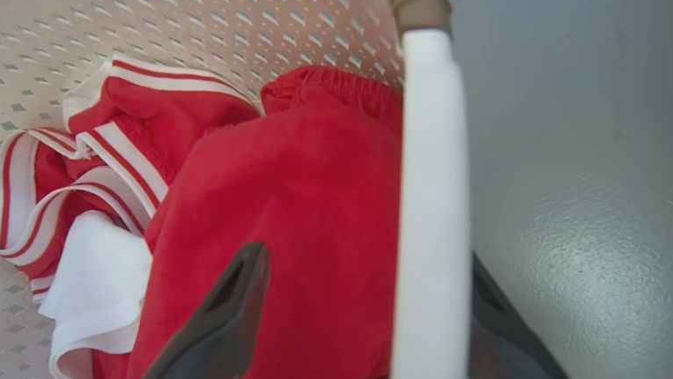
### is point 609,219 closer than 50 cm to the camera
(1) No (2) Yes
(2)

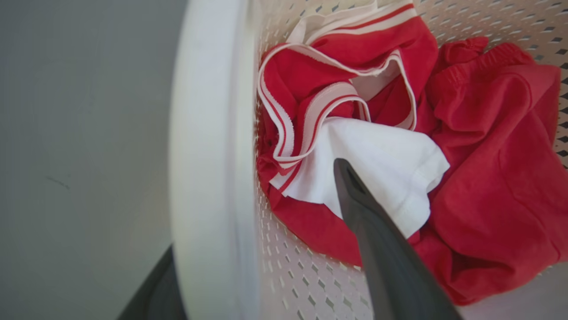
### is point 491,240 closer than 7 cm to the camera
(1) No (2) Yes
(1)

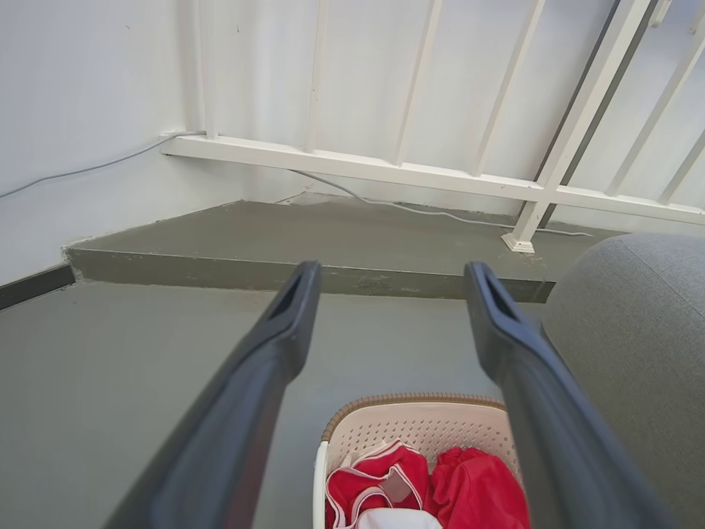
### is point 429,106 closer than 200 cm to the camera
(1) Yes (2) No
(1)

